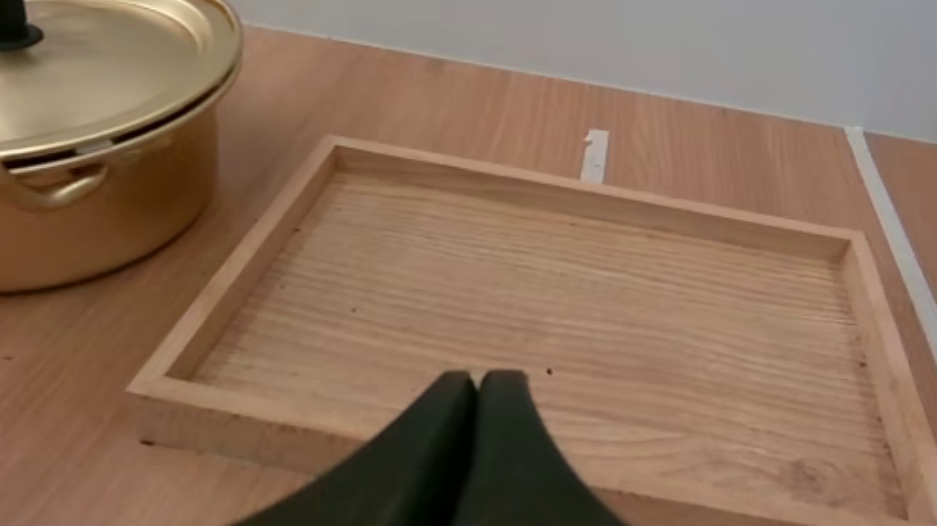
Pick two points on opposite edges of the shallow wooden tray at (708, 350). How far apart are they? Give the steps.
True span ≈ 25.9 cm
Edges: (208, 285), (925, 419)
Apparent span = √((925 − 208)² + (419 − 285)²) = 729 px
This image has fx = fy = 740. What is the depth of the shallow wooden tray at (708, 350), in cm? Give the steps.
Distance = focal length × true span ÷ apparent span = 740 × 25.9 ÷ 729 = 26.3 cm
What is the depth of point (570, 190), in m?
0.343
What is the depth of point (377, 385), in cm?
25.7
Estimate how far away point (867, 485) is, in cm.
24.9
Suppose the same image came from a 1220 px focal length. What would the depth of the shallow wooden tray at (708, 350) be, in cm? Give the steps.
Distance = focal length × true span ÷ apparent span = 1220 × 25.9 ÷ 729 = 43.3 cm
